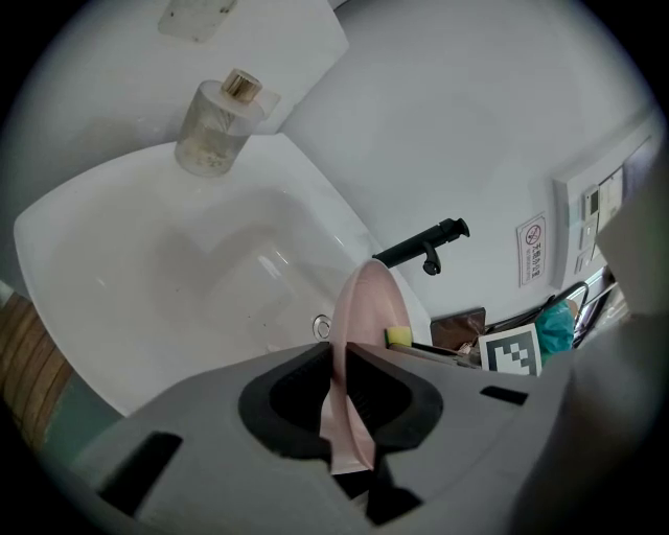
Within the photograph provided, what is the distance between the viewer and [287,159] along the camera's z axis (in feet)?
0.81

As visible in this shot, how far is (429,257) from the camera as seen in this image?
0.23 metres

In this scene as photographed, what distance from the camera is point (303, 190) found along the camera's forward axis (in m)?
0.25

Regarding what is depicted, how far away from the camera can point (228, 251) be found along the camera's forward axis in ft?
0.63

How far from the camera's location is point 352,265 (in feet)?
0.95

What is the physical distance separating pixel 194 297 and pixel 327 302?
9.12 inches

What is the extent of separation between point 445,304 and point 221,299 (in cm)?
62.3

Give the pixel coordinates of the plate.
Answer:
[360, 315]

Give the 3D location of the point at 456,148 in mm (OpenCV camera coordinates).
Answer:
(257, -251, 236)

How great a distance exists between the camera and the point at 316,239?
0.894ft

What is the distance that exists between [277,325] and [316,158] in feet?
1.15

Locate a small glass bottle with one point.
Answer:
(217, 129)

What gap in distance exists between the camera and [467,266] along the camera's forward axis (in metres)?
0.39

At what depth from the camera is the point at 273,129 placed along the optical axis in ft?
0.80

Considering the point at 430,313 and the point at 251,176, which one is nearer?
the point at 251,176

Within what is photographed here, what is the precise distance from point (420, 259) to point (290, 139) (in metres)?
0.45

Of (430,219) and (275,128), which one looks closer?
(275,128)

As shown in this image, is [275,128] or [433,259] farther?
[275,128]

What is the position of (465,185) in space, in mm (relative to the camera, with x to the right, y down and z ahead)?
(298, -187, 273)
